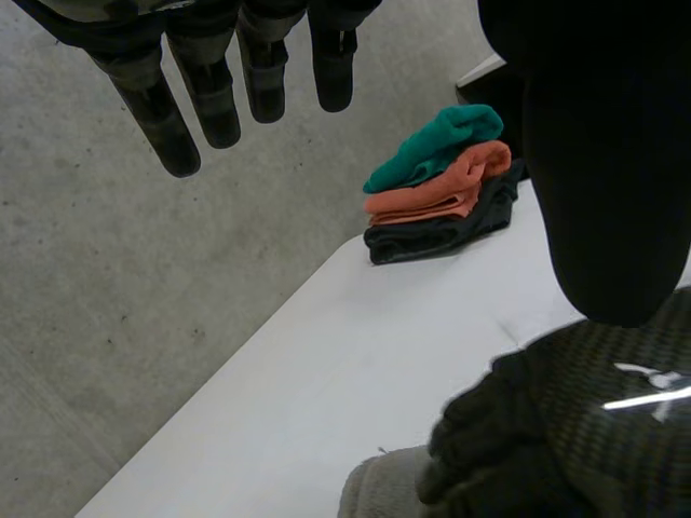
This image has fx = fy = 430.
What's the distance to pixel <410, 323> from the camera position?

roughly 52.1 centimeters

Which of pixel <405, 391> and pixel <363, 106> is the camera farther from?

pixel <363, 106>

What's the difference between how far pixel <275, 289> is and how far pixel <146, 219> is from the camera?

roughly 16.5 centimeters

What depth would a depth sensor at the camera report for pixel <245, 489>?

roughly 40.7 centimeters

I'm wondering how far pixel <405, 391> is from pixel <363, 106>.

roughly 96.2 centimeters

Report the point-to-point distance between pixel <349, 311> and pixel <245, 489>.

roughly 30.0 centimeters

